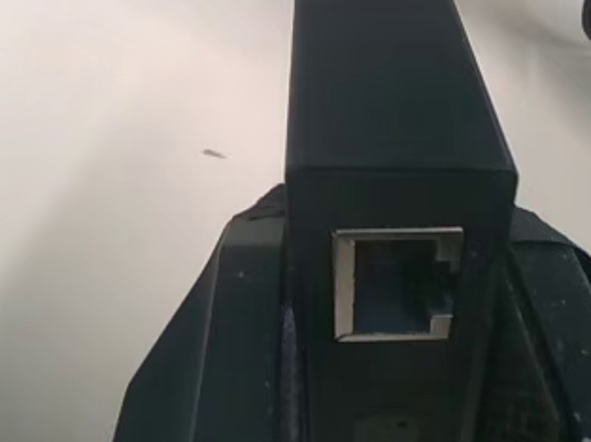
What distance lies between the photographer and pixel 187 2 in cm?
26.4

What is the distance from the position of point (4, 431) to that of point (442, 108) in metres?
0.122

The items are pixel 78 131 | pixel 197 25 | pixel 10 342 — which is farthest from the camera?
pixel 197 25

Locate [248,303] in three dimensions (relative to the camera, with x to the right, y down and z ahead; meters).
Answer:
(-0.004, 0.008, 0.072)

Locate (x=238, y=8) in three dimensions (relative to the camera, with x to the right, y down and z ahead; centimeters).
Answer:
(-2.1, -8.1, 27.6)

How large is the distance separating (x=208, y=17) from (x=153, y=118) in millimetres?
60

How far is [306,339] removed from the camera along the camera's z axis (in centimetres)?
7.7

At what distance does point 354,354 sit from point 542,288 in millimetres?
20

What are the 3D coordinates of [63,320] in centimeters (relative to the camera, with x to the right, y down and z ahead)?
(-5.3, 2.3, 17.5)

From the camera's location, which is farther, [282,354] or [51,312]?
[51,312]

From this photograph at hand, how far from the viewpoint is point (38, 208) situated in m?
0.188

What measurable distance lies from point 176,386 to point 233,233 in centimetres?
2.3

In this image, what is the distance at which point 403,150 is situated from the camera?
7.0 centimetres

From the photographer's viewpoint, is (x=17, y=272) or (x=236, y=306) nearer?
(x=236, y=306)

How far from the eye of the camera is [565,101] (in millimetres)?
360

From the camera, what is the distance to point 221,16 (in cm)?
26.9

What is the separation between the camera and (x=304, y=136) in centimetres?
7.2

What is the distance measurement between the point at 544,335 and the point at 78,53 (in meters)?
0.191

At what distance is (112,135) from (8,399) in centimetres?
8.1

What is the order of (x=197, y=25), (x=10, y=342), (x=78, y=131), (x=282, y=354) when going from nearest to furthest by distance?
(x=282, y=354)
(x=10, y=342)
(x=78, y=131)
(x=197, y=25)

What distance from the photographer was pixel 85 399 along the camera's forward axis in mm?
167

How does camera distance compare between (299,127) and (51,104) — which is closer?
(299,127)

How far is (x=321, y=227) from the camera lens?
7.1 cm
